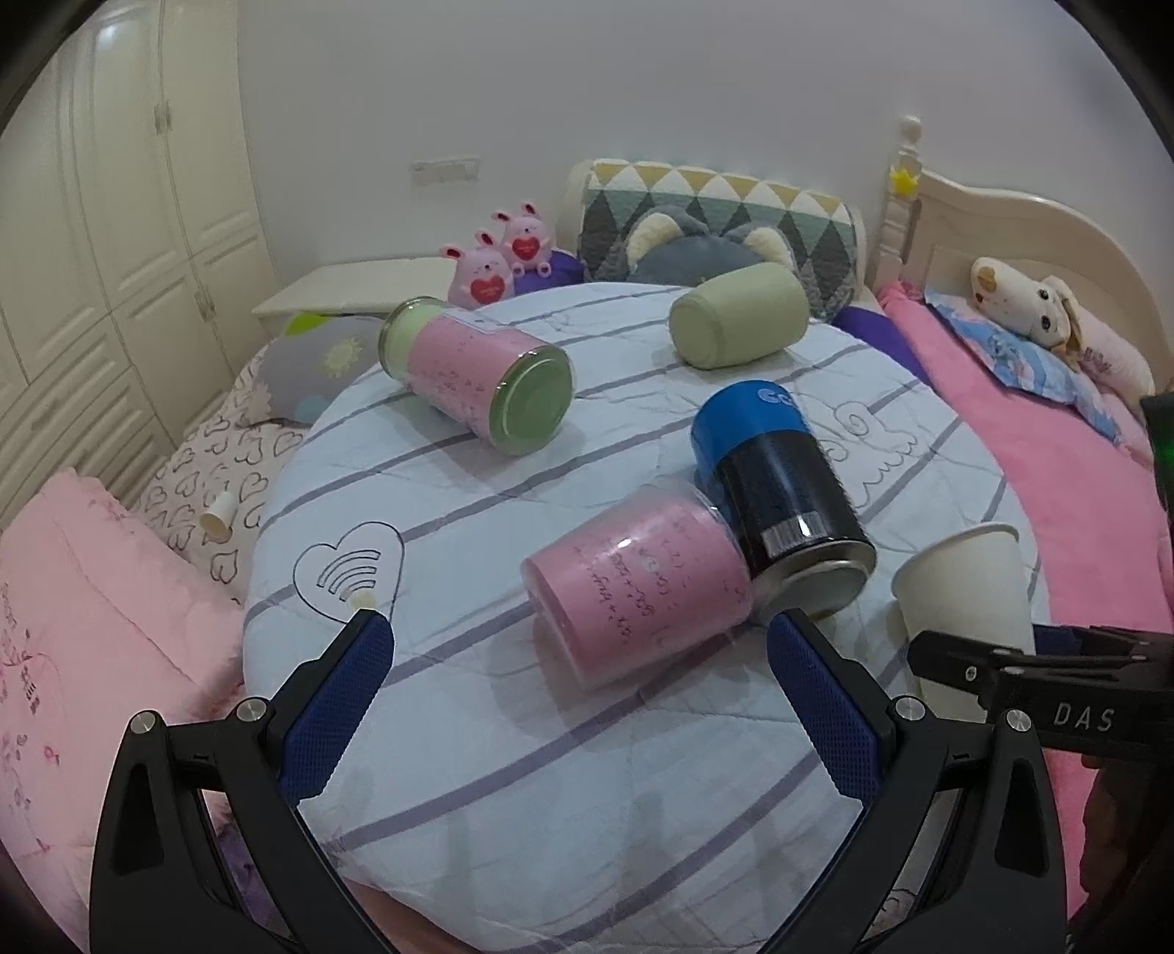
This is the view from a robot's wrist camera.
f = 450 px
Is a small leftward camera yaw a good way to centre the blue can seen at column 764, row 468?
no

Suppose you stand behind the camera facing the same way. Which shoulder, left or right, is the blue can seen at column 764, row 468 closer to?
right

